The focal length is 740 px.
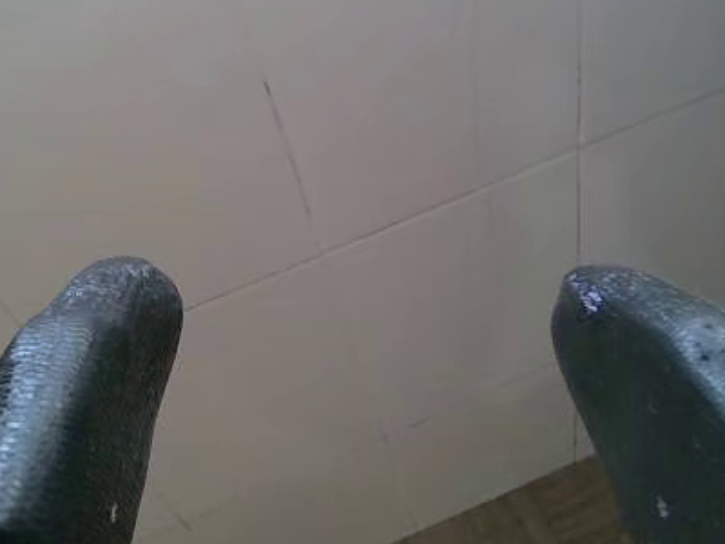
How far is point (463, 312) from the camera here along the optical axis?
1.931 feet

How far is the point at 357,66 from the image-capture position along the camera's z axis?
40.4 centimetres

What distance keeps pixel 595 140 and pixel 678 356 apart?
0.46m

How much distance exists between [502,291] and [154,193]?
11.50 inches

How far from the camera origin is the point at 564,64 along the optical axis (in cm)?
45.5

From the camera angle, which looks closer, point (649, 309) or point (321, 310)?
point (649, 309)

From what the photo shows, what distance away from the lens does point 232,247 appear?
18.20 inches

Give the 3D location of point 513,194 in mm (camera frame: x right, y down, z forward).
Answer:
(104, -54, 517)

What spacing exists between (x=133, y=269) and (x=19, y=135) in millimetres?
312

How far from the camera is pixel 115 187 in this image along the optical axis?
0.40 meters

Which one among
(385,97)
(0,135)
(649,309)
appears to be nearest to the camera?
(649,309)

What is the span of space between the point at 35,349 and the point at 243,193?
14.62 inches

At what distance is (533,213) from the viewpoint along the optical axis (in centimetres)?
53.8

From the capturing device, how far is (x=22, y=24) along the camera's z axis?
32.5cm

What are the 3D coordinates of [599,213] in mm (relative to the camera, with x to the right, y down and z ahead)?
(177, -45, 564)

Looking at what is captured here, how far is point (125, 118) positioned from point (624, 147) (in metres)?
0.34

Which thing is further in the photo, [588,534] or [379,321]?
[588,534]

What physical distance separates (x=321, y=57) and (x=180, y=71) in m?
0.08

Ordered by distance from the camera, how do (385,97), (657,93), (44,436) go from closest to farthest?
(44,436) → (385,97) → (657,93)

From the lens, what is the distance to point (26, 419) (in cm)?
6.2

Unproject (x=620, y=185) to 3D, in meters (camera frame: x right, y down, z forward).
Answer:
(0.189, -0.064, 0.551)

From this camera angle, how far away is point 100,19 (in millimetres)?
336

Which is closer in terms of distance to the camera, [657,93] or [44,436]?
[44,436]
